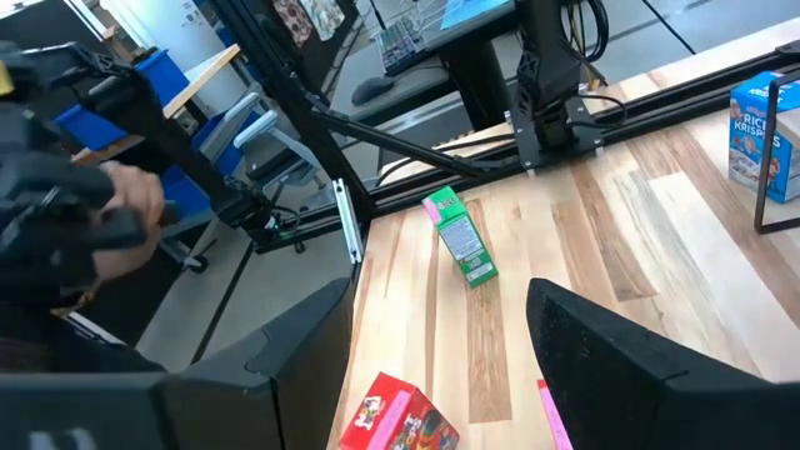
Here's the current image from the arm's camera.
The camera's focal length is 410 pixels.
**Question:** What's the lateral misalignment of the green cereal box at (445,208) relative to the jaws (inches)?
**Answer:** Roughly 1.6 inches to the right for the green cereal box at (445,208).

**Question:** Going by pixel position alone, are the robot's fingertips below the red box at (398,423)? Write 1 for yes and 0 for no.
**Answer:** 0.

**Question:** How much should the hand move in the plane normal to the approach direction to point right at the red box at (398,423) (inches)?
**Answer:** The alignment correction needed for the red box at (398,423) in the tool frame is 0.6 inches to the left and 8.5 inches down.

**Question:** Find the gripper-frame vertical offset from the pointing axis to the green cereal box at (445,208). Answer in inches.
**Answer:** In gripper coordinates, the vertical correction needed to align with the green cereal box at (445,208) is 4.0 inches down.

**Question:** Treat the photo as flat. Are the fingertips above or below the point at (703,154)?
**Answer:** In the photo, the fingertips are below the point at (703,154).

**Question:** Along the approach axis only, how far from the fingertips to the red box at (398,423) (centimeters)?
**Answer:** 16.4 centimeters from the fingertips.

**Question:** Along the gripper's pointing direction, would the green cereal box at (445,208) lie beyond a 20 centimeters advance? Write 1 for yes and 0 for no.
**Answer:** 1

